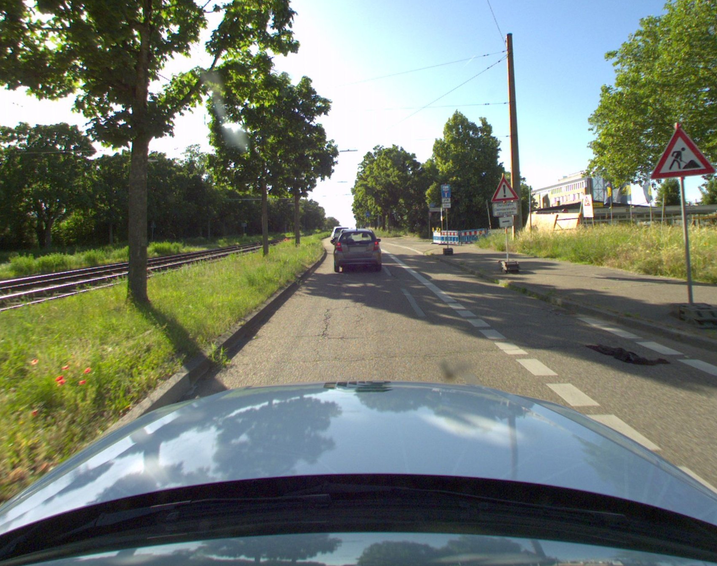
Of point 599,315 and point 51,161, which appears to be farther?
point 51,161

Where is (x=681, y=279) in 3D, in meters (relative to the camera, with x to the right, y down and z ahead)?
(7.38, -0.10, 9.61)

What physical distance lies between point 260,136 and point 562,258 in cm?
1240

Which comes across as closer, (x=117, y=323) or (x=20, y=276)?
(x=117, y=323)

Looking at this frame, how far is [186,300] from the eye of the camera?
7.24m

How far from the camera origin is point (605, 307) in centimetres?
734

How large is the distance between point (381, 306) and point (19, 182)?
38762mm

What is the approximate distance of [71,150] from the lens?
3566 cm

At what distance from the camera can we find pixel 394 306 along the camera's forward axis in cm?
813

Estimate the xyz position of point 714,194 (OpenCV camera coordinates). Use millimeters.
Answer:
(56693, -14038, 65082)

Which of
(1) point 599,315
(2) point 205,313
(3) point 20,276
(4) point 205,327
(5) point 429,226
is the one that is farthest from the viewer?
(5) point 429,226

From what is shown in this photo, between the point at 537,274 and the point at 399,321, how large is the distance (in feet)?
22.1

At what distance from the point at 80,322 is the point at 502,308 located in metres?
6.87

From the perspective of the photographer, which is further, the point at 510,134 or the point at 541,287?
the point at 510,134

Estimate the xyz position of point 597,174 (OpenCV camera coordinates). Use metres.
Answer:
(15.97, -7.17, 27.04)

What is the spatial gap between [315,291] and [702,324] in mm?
7224

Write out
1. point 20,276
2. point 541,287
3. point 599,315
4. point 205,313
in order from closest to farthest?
point 205,313 → point 599,315 → point 541,287 → point 20,276

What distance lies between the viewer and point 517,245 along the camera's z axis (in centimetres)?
1937

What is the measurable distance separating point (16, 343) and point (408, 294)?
702 cm

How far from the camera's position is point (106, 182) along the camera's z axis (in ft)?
140

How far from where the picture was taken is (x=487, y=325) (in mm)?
6553

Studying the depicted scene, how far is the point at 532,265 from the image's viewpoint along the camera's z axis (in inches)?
547

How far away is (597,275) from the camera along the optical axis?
11.0 m
